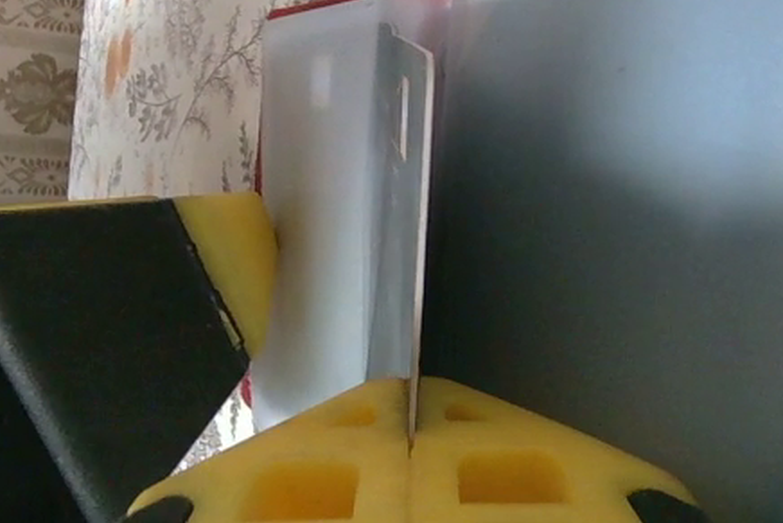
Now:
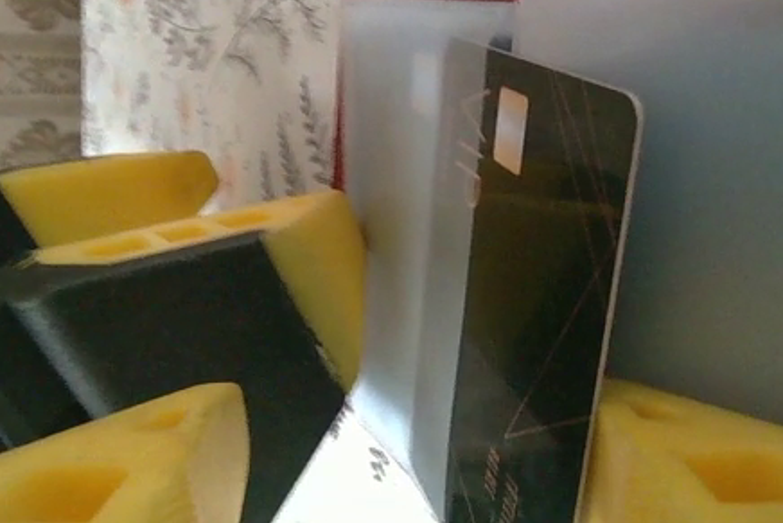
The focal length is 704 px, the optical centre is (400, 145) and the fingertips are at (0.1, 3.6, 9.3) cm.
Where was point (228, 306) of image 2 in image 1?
[136, 255]
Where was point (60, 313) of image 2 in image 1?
out of view
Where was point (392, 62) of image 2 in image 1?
[298, 67]
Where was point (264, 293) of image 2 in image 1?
[173, 249]
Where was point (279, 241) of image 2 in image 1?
[189, 202]
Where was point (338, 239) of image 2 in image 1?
[244, 221]
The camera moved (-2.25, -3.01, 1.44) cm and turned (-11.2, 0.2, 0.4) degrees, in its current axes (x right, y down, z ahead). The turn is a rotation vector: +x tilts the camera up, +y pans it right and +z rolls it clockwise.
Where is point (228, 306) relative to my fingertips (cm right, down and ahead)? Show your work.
Same point in image 1: (136, 255)
Lens distortion: small
With the camera's turn undone = (136, 255) rotated by (11.2, -0.2, -0.4) degrees = (137, 118)
Shift in y = 118 - 306 = -188 px
Pixels from centre = 118 - 145 = -27 px
Depth = (focal length · move down - pixels from centre · move ahead) / shift = (704 · (-3.01) - (-27) · 1.44) / (-188) = (-2119.04 - (-38.88)) / (-188) = -2080.16 / (-188) = 11.1 cm
Right of the camera = (x - centre x) · depth / focal length = (228 - 400) · 11.1 / 704 = -2.7 cm
Down from the camera = (y - centre y) · depth / focal length = (306 - 145) · 11.1 / 704 = 2.5 cm
From the fingertips = (right, down, depth) - fingertips = (-2.7, 2.5, 11.1) - (0.1, 3.6, 9.3) = (-2.8, -1.1, 1.8) cm
Between the fingers? no
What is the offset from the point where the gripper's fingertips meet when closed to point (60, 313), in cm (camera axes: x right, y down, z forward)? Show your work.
Same point in image 1: out of view, so can't triangulate
Estimated depth ≈ 9.7 cm
Right of the camera = (x - centre x) · depth / focal length = (60 - 400) · 9.7 / 704 = -4.7 cm
Down from the camera = (y - centre y) · depth / focal length = (313 - 145) · 9.7 / 704 = 2.3 cm
From the fingertips = (right, down, depth) - fingertips = (-4.7, 2.3, 9.7) - (0.1, 3.6, 9.3) = (-4.8, -1.3, 0.4) cm
Between the fingers? maybe
